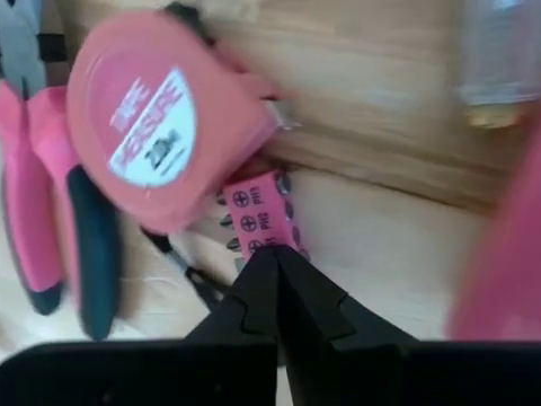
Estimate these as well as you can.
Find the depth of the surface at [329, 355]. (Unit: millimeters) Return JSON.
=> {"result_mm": 64}
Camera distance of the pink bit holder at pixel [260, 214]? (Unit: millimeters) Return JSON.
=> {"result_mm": 104}
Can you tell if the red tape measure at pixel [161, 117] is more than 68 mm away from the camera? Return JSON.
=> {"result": true}
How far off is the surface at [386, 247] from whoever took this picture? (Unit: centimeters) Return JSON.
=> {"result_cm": 10.2}
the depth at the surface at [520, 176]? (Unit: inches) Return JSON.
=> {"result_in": 3.2}
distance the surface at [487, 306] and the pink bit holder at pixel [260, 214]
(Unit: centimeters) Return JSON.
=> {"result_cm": 6.0}
